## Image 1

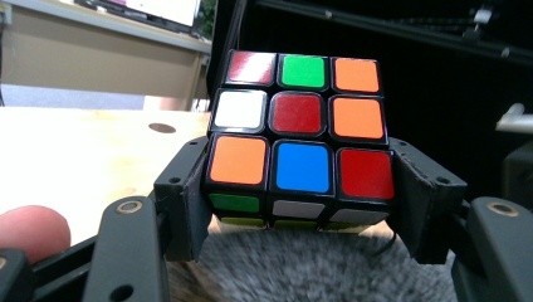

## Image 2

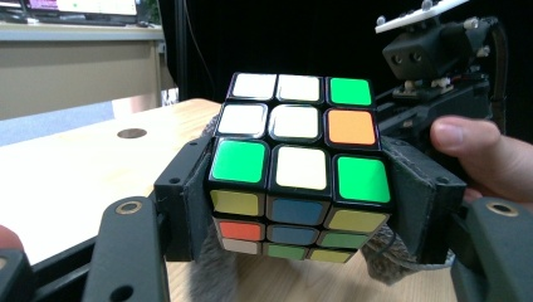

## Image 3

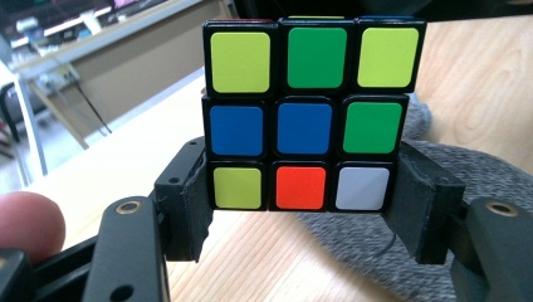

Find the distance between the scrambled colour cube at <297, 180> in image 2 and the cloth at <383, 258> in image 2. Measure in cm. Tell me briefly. Straight line: 15.5 cm.
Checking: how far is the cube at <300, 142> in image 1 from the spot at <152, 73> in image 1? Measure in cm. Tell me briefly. Looks like 180.9 cm.
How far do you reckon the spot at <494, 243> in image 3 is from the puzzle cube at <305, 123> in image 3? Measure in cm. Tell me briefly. Just about 5.1 cm.
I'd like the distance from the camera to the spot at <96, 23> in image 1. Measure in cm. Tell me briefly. Close to 133.6 cm.
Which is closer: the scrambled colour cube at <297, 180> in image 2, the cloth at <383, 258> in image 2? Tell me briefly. The scrambled colour cube is nearer.
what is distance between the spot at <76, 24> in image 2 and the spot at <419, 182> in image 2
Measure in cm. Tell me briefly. Looks like 201.5 cm.
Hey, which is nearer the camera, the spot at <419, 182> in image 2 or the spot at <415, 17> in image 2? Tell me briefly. The spot at <419, 182> in image 2 sits closer.
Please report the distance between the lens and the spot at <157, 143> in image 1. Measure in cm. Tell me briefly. Approximately 43.3 cm.
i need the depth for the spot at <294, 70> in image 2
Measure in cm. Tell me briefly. It's 135.2 cm away.
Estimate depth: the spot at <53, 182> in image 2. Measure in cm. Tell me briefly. The spot at <53, 182> in image 2 sits about 33.3 cm away.
